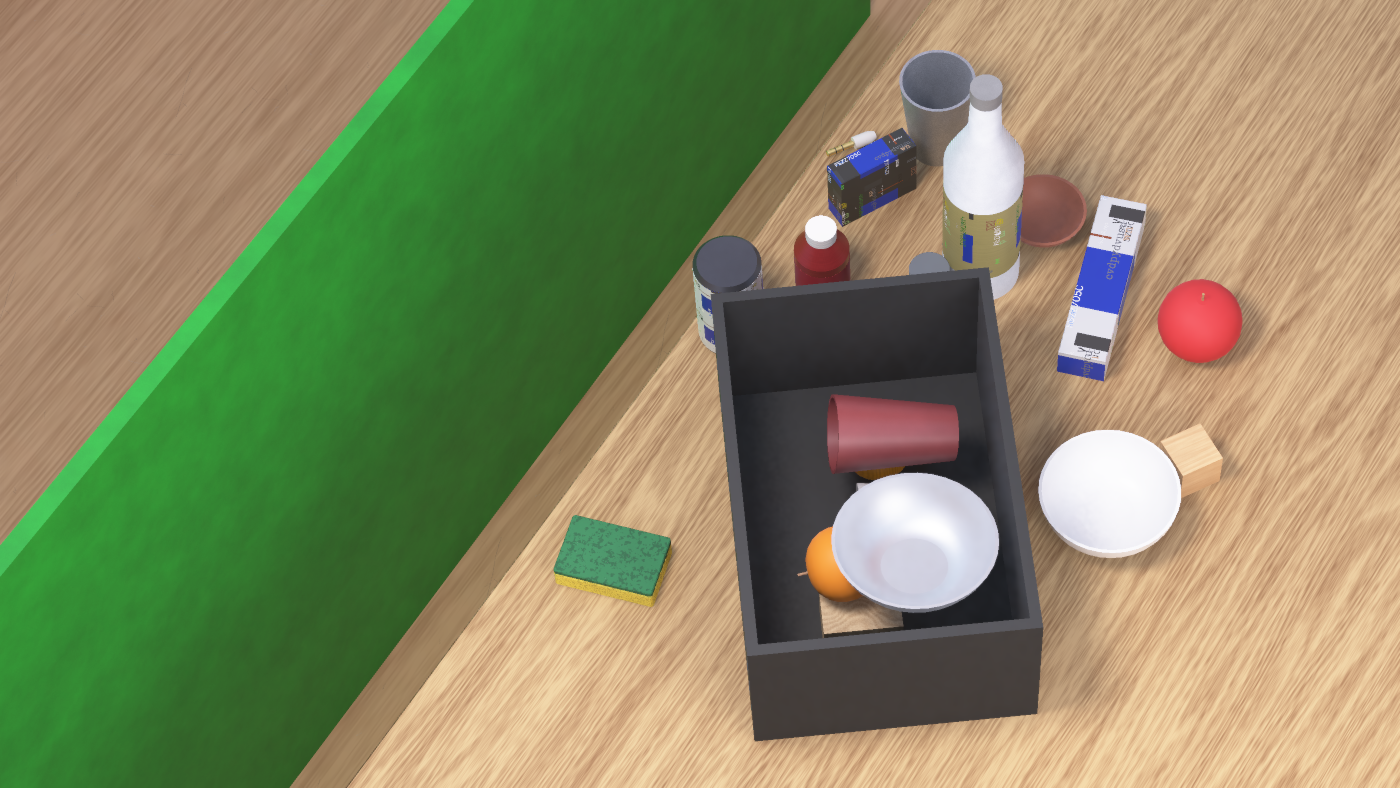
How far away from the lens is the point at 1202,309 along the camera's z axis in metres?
3.355

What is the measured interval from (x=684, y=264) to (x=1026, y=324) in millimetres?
894

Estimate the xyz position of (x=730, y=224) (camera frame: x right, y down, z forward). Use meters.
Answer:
(0.037, -0.207, 4.294)

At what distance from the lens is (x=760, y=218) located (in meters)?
4.296

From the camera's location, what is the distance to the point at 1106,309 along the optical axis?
3.404 meters

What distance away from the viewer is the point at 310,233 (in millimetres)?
3346

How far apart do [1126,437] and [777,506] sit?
336 millimetres

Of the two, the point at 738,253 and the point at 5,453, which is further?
the point at 5,453

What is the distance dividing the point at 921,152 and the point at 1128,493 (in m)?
0.431

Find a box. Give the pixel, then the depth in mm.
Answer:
(871, 177), 3471 mm

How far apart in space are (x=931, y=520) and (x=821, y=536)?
10.1cm

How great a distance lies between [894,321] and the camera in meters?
3.324

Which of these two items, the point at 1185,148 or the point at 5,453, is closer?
the point at 1185,148

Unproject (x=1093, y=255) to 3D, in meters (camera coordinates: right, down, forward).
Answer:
(0.384, -0.135, 3.437)

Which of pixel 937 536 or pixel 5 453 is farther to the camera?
pixel 5 453

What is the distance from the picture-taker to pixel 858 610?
3226 millimetres

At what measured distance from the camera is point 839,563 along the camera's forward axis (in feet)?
10.283

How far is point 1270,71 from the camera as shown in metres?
3.588
